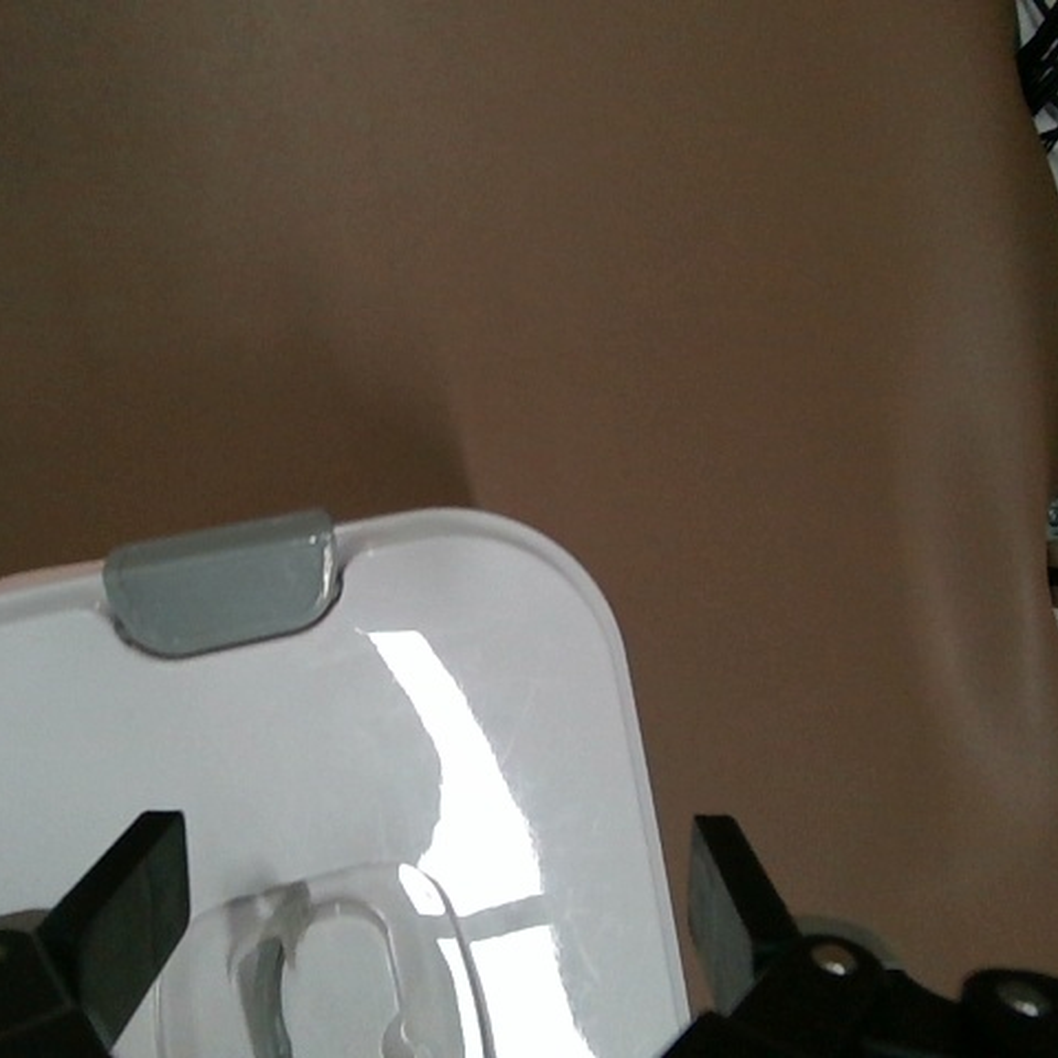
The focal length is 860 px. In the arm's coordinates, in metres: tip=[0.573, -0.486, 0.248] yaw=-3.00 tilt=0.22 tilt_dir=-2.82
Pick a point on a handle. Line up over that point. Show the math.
Handle: at (333, 970)
Where the gripper would land: (389, 729)
Error right in the image ≈ -0.019 m
Error up in the image ≈ -0.072 m
Image right, in the arm's axes = (cos(yaw), sin(yaw)) = (cos(-3.00), sin(-3.00)) = (-0.990, -0.141)
Image up, in the arm's axes = (-sin(yaw), cos(yaw)) = (0.141, -0.990)
Move = error right × image right + error up × image up = -0.019 × (-0.990, -0.141) + (-0.072) × (0.141, -0.990) = (0.009, 0.074) m
New position = tip + move = (0.573, -0.486) + (0.009, 0.074) = (0.582, -0.412) m
Length of the move = √(0.009² + 0.074²) = 0.075 m
Already lined up (within 0.02 m)? 0.075 ≥ 0.02, so no
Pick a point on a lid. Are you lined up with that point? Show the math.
Lid: at (47, 730)
Where the gripper would land: (389, 729)
Error right in the image ≈ -0.096 m
Error up in the image ≈ 0.008 m
Image right, in the arm's axes = (cos(yaw), sin(yaw)) = (cos(-3.00), sin(-3.00)) = (-0.990, -0.141)
Image up, in the arm's axes = (-sin(yaw), cos(yaw)) = (0.141, -0.990)
Move = error right × image right + error up × image up = -0.096 × (-0.990, -0.141) + 0.008 × (0.141, -0.990) = (0.096, 0.006) m
New position = tip + move = (0.573, -0.486) + (0.096, 0.006) = (0.669, -0.480) m
Length of the move = √(0.096² + 0.006²) = 0.096 m
Lined up (within 0.02 m)? 0.096 ≥ 0.02, so no
